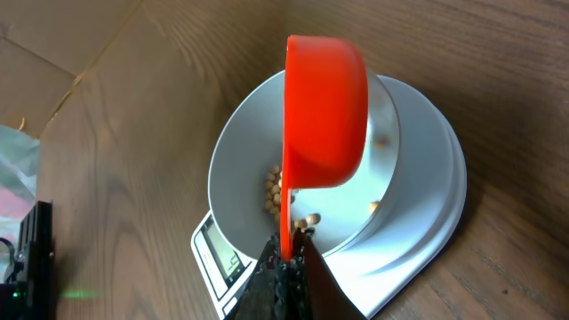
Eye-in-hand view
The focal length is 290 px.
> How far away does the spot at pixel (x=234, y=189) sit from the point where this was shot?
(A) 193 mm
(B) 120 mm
(A) 193 mm
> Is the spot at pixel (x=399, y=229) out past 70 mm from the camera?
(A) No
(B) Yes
(B) Yes
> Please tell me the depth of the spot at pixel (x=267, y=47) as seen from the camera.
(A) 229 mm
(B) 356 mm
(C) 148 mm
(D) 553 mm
(B) 356 mm
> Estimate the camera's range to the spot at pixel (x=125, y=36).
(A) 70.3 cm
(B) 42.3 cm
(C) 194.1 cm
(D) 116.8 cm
(A) 70.3 cm
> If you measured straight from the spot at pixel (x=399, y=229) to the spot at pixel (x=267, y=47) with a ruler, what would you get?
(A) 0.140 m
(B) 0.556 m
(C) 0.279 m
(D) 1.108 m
(C) 0.279 m
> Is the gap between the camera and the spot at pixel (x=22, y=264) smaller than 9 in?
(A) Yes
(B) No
(B) No
